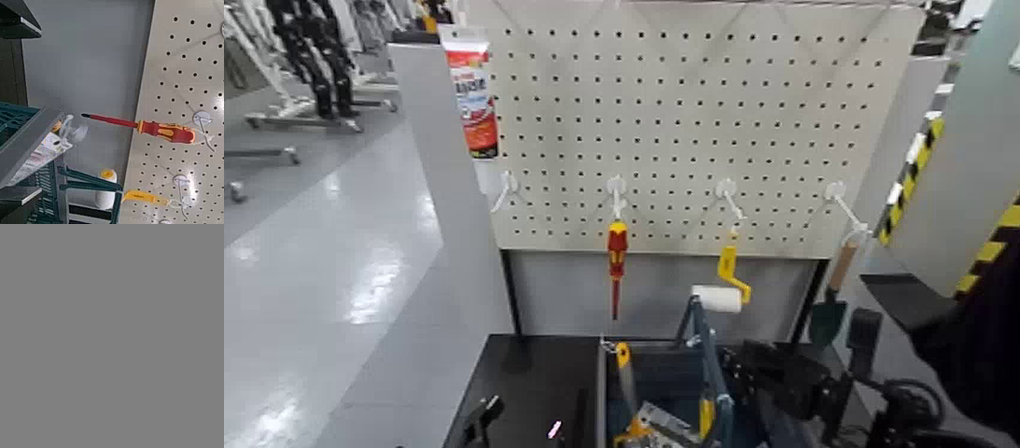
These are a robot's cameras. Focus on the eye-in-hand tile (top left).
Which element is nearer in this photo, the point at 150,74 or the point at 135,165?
the point at 150,74

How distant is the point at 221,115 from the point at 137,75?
0.629 ft

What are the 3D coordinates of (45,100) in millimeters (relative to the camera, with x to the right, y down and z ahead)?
(-155, -27, 504)

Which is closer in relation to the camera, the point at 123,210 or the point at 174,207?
the point at 174,207

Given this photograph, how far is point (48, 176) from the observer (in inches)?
15.88

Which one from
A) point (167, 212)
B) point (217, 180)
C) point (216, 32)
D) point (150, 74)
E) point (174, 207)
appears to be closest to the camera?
point (216, 32)

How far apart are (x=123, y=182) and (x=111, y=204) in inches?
5.00

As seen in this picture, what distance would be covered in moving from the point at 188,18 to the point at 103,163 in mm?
401

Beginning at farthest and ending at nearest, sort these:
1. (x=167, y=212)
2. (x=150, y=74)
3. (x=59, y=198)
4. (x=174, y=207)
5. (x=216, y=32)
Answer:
(x=167, y=212) > (x=174, y=207) > (x=59, y=198) > (x=150, y=74) > (x=216, y=32)

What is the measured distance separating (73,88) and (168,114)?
0.220 m

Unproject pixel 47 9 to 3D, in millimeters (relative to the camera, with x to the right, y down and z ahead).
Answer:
(-122, -196, 408)

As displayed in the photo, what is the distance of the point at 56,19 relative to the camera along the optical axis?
412 mm

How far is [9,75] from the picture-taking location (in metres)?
0.438

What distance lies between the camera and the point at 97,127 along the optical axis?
1.649 ft

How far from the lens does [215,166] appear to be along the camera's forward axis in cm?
44.2

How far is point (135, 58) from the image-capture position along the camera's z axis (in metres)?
0.407

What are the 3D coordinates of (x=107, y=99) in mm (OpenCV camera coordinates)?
(-8, -28, 463)

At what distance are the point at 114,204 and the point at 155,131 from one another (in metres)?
0.159

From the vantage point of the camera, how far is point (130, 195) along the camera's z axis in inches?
17.21

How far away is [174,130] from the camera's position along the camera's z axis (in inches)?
13.23

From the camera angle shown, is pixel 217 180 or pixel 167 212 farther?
pixel 167 212

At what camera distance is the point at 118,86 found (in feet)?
1.454

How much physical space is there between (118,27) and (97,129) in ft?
0.784
